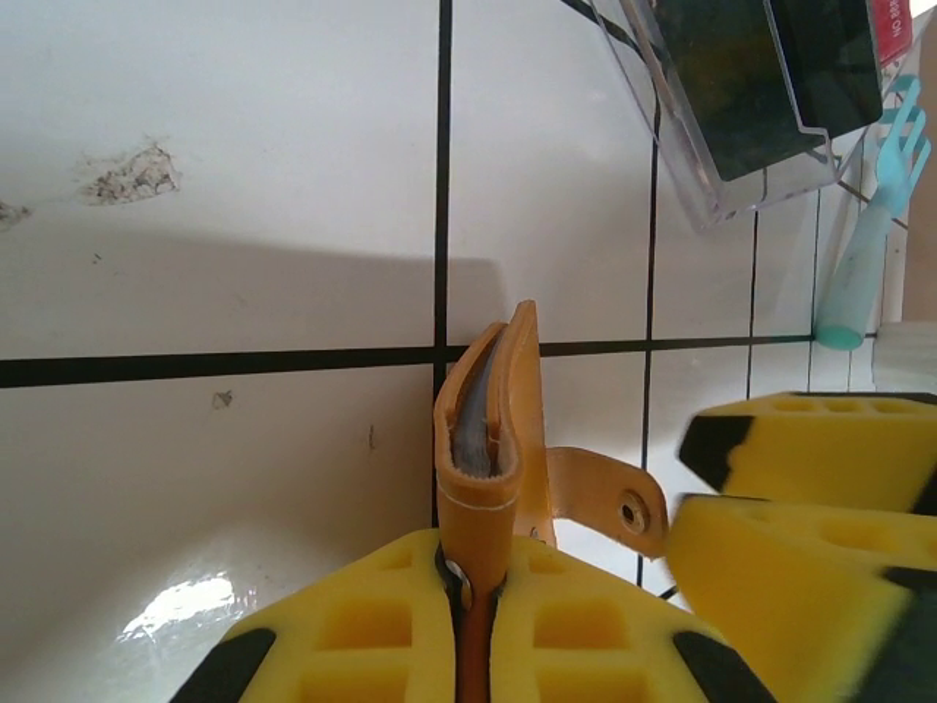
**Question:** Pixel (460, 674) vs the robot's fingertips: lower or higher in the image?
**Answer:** Lower.

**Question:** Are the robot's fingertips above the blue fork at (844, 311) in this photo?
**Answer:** No.

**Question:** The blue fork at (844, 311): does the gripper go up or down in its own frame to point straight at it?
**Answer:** Down.

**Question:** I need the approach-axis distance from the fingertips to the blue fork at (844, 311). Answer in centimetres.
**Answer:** Approx. 24.7 cm.

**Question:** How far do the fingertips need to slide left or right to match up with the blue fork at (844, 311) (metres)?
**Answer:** 0.220 m right.

